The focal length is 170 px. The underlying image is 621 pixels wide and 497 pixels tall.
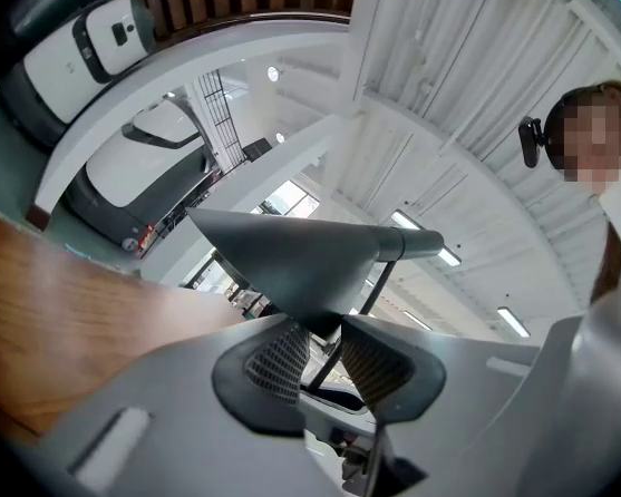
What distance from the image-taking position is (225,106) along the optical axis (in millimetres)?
4825

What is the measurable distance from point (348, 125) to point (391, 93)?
0.579 m

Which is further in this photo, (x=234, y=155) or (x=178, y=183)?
(x=234, y=155)

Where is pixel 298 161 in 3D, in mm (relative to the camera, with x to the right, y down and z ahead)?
(-118, -770, 1365)

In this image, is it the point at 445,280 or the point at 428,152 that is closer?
the point at 428,152

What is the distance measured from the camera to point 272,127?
6523 mm

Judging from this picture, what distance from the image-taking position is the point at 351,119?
149.6 cm

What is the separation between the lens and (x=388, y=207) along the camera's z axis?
249.9 cm

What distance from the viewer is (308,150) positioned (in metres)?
1.357

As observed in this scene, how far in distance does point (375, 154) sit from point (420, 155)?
0.619 metres

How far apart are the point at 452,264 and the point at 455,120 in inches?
72.17

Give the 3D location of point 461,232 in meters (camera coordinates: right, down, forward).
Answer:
(2.077, -0.182, 1.812)

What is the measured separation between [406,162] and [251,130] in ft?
24.534

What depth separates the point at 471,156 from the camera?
1.041 meters

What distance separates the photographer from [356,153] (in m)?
2.119

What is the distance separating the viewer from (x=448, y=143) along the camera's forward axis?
99.3cm

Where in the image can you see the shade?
[293,261]
